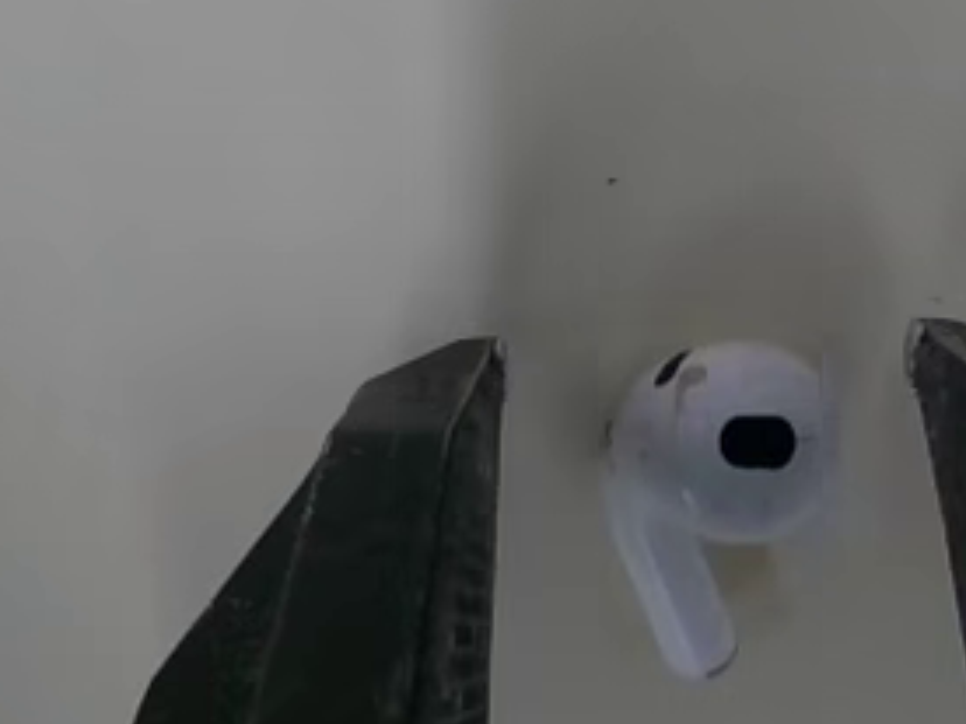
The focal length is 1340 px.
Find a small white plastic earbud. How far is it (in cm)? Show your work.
Position in the image: (719, 452)
Edge pixels: (638, 596), (785, 350)
Size in pixels = sqrt((785 - 638)^2 + (596 - 350)^2) = 287 px
Physical size ≈ 2.3 cm
Depth = focal length * physical size / size in pixels = 1340 * 2.3 / 287 = 10.7 cm
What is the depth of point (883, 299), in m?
0.108
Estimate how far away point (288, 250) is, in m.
0.104
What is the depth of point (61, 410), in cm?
10.7
